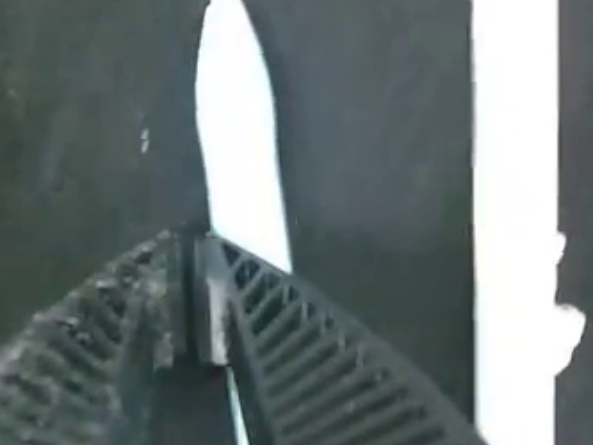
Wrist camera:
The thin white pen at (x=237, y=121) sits 4.9 inches from the camera.
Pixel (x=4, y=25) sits 4.7 inches from the camera.
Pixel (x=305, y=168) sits 5.2 inches from the camera.
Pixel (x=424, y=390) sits 3.8 inches from the camera.
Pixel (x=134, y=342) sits 4.1 inches from the camera.
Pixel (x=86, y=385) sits 3.8 inches from the camera.
